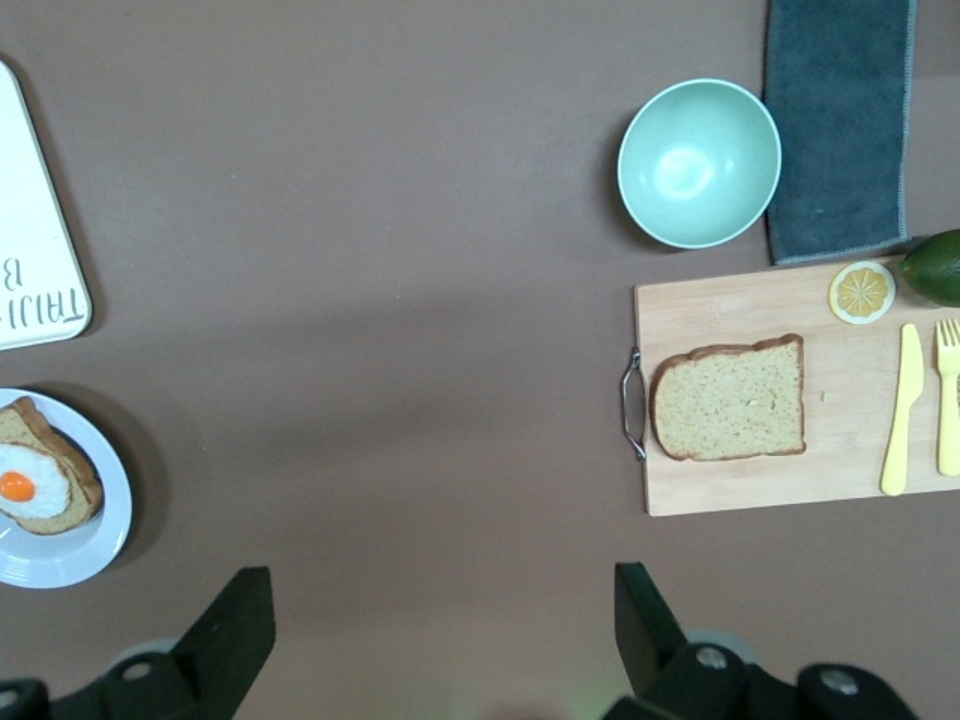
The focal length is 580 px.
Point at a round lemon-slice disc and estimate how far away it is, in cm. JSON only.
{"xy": [861, 296], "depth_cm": 53.1}
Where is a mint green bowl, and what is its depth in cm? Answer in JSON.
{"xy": [698, 165], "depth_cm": 51.2}
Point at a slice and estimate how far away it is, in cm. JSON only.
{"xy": [725, 401], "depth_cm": 55.4}
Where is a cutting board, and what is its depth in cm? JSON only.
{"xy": [851, 360], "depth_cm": 54.9}
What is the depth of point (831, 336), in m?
0.544
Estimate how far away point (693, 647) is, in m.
0.108
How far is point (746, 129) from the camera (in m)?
0.484
